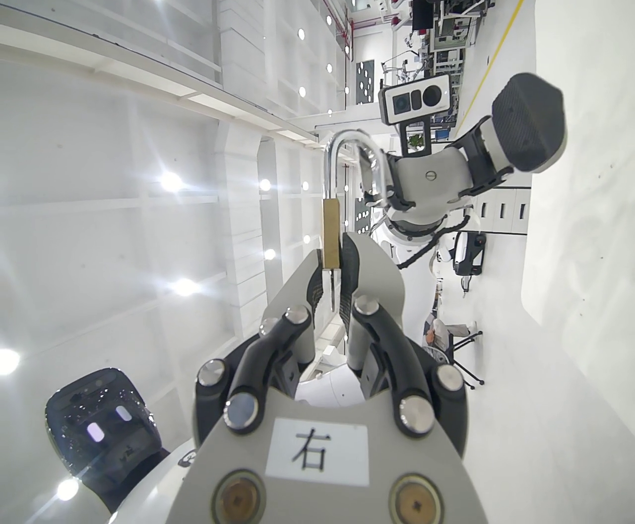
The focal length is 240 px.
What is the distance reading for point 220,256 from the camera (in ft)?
12.505

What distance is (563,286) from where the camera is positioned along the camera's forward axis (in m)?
0.344

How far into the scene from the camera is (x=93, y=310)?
2428mm

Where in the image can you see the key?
(331,290)

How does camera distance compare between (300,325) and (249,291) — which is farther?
(249,291)

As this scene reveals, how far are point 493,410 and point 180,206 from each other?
454.2cm

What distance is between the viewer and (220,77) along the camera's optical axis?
3377 mm

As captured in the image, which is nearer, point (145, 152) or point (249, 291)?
point (145, 152)

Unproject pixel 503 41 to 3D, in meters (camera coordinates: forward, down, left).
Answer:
(2.686, -2.530, -2.193)

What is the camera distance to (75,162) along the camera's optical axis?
2217mm

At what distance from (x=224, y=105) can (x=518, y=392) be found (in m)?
4.585

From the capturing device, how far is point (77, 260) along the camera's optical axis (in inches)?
90.23

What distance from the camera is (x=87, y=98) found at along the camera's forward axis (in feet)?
7.274

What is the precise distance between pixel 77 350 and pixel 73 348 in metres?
0.051

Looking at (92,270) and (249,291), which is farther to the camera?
(249,291)

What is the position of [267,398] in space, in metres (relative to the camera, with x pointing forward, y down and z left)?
(0.062, 0.040, 0.015)

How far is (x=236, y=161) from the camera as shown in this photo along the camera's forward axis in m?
3.723

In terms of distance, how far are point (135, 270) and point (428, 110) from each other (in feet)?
11.545
